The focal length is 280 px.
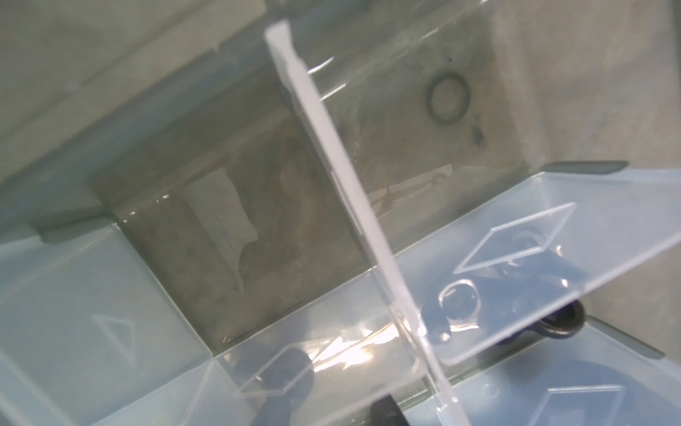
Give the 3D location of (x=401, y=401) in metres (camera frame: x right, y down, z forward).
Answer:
(0.027, 0.078, 0.119)

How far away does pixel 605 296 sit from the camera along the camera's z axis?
0.123 metres

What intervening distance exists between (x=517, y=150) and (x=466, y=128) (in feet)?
0.071

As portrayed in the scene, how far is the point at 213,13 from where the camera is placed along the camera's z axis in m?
0.092

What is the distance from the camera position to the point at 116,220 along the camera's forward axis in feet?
0.320

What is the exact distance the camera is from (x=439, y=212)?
10.9 centimetres

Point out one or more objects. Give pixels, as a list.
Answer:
- pale dividers (324,148)

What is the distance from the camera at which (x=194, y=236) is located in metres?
0.101

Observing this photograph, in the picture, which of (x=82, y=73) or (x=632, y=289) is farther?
(x=632, y=289)

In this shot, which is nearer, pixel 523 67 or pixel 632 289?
pixel 523 67

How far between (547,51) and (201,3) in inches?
4.54

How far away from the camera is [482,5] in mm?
100

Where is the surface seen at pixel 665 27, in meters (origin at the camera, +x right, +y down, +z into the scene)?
(0.113, -0.060, 0.109)

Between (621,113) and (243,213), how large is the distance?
5.69 inches

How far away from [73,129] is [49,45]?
0.023 m

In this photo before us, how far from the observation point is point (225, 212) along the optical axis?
0.101 metres

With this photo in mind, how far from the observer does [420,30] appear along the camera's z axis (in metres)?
0.099
